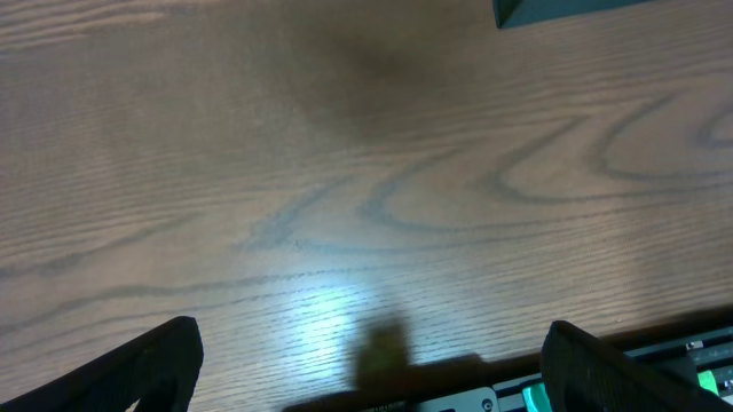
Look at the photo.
Q1. How far is the spot at [601, 78] to the spot at [369, 274] in inches?
A1. ~10.8 inches

Q2. How far back from the lens is the spot at [37, 373] in inches?
A2. ~13.5 inches

Q3. Distance, the spot at [594, 316] to the spot at [37, 373] in inches?
A3. ~20.4 inches

